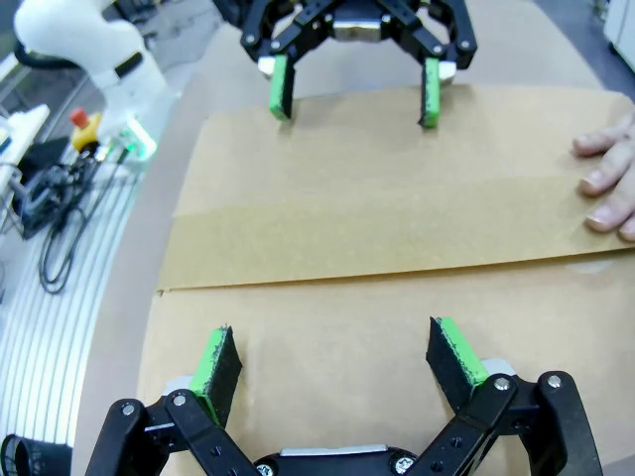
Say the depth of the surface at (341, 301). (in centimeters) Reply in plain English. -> Somewhere near 15.5 cm.
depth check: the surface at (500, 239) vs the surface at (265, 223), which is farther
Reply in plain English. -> It would be the surface at (265, 223).
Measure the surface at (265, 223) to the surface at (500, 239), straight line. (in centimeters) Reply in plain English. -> 11.7 cm
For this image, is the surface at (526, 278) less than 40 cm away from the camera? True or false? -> True.
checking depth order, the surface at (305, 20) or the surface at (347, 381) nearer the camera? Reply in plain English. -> I'd say the surface at (347, 381).
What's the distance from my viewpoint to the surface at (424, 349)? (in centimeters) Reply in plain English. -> It's roughly 13.7 cm from the lens.
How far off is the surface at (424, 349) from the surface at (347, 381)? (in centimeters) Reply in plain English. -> The distance is about 3.3 cm.
